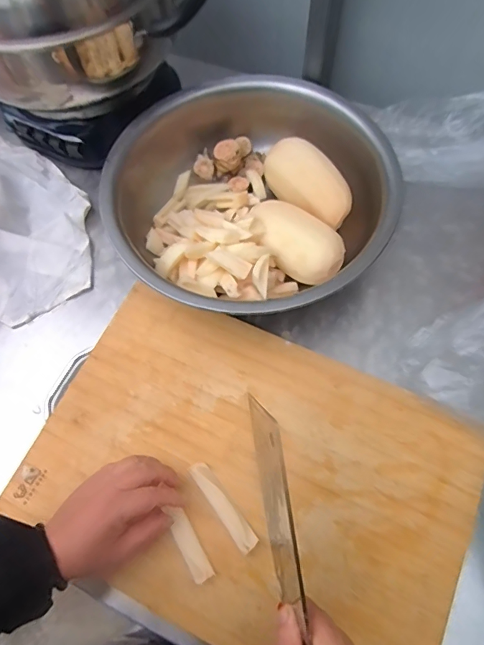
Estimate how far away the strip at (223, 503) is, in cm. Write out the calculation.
Endpoints: (195, 463), (252, 550)
Real size ≈ 11.1 cm
Size in the image = √((252 - 195)² + (550 - 463)²) = 104 px
Focal length ≈ 450 px
Distance from the camera = focal length × real size / size in the image = 450 × 11.1 / 104 = 48.0 cm
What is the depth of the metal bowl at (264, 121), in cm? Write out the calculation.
Endpoints: (97, 194), (402, 194)
Real size ≈ 40.8 cm
Size in the image = 402 - 97 = 305 px
Distance from the camera = focal length × real size / size in the image = 450 × 40.8 / 305 = 60.2 cm
